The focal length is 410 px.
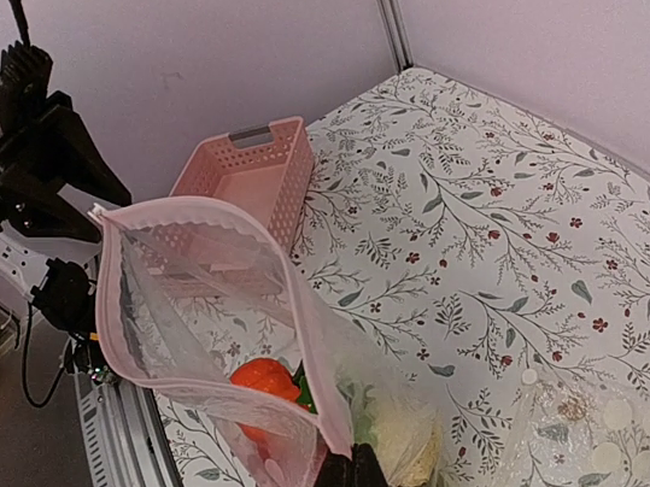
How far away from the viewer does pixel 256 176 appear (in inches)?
28.07

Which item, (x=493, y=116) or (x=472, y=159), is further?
(x=493, y=116)

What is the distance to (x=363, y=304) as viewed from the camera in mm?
477

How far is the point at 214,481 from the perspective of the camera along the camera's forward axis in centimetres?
39.0

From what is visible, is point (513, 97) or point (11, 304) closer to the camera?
point (513, 97)

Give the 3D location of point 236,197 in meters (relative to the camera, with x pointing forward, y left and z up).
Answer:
(0.695, 0.152, 0.080)

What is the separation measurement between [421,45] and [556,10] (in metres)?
0.360

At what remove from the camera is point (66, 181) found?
0.912 feet

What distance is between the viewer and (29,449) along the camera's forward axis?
49.2 centimetres

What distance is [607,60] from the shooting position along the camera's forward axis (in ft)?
1.367

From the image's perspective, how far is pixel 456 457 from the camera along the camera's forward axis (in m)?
0.332

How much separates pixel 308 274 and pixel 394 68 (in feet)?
1.897

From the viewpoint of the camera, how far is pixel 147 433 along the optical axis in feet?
1.495

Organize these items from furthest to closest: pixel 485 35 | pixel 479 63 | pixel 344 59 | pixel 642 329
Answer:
1. pixel 344 59
2. pixel 479 63
3. pixel 485 35
4. pixel 642 329

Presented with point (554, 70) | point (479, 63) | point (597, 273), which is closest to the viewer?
point (597, 273)

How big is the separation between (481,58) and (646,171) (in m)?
0.346

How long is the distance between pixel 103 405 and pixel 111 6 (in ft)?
2.006

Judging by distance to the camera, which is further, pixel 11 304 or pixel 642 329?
pixel 11 304

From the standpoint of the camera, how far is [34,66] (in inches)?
6.90

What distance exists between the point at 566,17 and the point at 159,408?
75.1 cm

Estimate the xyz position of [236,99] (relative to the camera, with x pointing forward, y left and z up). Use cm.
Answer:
(73.6, 16.8, 27.2)

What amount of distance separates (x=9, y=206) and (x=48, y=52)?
0.461 metres

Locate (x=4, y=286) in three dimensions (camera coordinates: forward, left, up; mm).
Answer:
(664, 659, -85)
